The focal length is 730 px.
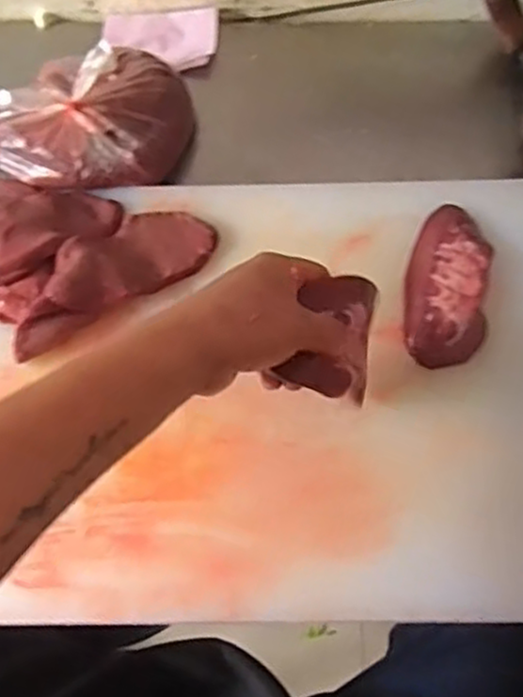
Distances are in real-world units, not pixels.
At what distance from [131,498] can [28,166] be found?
0.340 meters

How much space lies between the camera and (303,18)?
84.2 cm

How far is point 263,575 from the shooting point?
0.536 meters

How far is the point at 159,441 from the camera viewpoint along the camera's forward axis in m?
0.588

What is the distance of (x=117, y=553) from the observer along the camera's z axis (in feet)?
1.792

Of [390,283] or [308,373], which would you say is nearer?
[308,373]

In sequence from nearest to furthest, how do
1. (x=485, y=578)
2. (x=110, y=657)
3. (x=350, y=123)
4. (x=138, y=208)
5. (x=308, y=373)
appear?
(x=308, y=373), (x=485, y=578), (x=110, y=657), (x=138, y=208), (x=350, y=123)

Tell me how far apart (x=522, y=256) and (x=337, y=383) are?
0.848ft

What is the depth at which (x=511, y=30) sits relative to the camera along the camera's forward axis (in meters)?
0.754

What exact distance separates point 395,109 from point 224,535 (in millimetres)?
513

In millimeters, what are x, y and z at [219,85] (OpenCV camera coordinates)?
(-45, -287, 811)

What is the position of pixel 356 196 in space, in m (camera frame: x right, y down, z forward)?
(0.090, -0.144, 0.695)

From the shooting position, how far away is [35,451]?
367mm

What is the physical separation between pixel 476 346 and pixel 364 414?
0.365ft

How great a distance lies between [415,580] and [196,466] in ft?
0.616

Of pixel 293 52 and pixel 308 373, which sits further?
pixel 293 52

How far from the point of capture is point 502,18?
2.451 feet

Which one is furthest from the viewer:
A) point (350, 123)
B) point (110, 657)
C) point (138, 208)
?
point (350, 123)

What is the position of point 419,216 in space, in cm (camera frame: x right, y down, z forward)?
(14.5, -12.0, 66.7)

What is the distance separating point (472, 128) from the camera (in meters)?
0.788

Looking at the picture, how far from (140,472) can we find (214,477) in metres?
0.059

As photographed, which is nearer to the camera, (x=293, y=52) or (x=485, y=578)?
(x=485, y=578)

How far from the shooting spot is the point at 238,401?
598 mm
